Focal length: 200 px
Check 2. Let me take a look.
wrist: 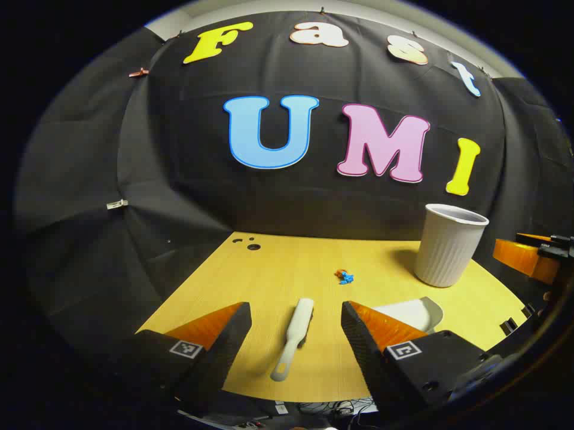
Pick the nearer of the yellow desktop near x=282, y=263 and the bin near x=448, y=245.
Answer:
the bin
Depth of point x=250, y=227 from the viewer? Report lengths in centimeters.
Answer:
73.1 cm
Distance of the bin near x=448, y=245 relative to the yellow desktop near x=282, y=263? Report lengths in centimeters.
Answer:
48.9 cm
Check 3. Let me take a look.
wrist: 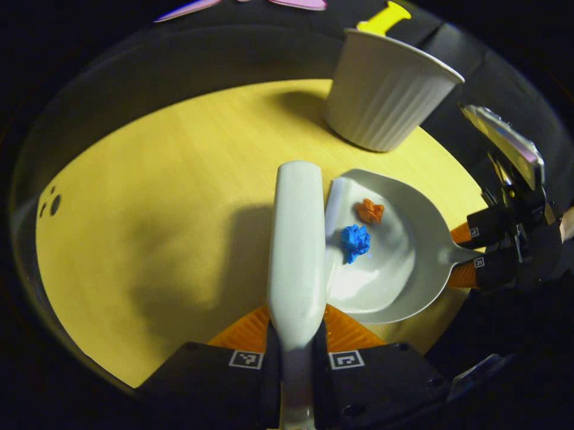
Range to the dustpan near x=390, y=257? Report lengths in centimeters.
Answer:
19.7 cm
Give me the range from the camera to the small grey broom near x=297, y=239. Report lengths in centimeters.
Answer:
11.6 cm
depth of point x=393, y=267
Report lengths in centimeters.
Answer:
19.1 cm
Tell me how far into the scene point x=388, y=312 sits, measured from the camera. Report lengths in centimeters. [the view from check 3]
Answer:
15.4 cm
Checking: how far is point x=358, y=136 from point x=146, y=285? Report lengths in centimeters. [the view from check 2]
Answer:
103.1 cm
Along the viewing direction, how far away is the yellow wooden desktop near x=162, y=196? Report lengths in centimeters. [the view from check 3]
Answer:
19.9 cm
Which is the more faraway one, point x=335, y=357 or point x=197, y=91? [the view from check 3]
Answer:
point x=197, y=91
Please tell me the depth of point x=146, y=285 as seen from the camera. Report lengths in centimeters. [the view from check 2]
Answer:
59.8 cm
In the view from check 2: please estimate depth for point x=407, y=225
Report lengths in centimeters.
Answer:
66.9 cm
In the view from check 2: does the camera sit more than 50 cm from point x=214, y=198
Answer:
yes
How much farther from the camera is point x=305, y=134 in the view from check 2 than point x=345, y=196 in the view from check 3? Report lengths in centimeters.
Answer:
32.3 cm
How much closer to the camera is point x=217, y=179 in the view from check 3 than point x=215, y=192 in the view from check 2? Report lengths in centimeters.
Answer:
45.1 cm
